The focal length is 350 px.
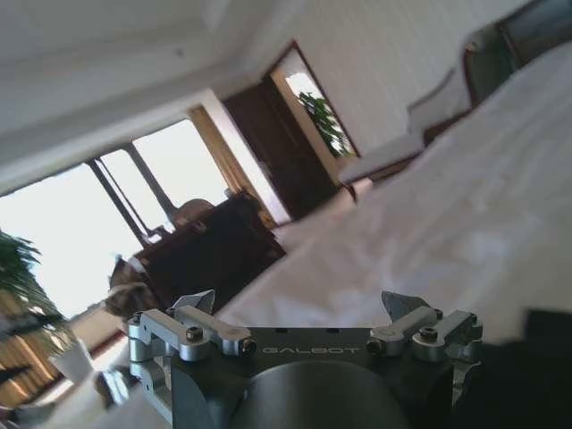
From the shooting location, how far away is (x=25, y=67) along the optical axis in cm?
276.9

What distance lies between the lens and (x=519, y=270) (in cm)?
24.6

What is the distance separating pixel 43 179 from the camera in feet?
13.005

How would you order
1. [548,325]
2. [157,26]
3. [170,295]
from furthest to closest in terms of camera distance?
1. [157,26]
2. [170,295]
3. [548,325]

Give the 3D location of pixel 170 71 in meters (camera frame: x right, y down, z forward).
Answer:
(-1.313, -1.714, 4.099)

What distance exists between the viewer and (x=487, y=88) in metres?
2.549

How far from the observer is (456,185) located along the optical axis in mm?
511

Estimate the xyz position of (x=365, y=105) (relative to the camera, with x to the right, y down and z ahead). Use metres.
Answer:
(0.962, -1.287, 3.994)

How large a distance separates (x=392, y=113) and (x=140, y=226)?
327.7 cm

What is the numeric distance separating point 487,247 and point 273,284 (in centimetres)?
25.6

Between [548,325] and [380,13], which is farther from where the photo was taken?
[380,13]

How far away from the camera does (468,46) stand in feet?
7.798

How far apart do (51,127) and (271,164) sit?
2513 millimetres

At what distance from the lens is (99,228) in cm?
417.4

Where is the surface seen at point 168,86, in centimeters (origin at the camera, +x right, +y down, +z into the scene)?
(-139.2, -161.3, 428.0)

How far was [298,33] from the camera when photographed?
4.158 metres

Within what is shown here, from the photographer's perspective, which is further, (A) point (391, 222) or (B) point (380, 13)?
(B) point (380, 13)

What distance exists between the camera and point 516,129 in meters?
0.589

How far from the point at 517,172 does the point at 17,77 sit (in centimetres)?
357.5

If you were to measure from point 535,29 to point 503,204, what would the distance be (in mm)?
2697

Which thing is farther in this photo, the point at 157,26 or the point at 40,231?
the point at 40,231

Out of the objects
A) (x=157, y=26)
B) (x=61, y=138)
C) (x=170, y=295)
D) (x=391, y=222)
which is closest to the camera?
(x=391, y=222)

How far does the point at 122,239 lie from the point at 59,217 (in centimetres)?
72.3
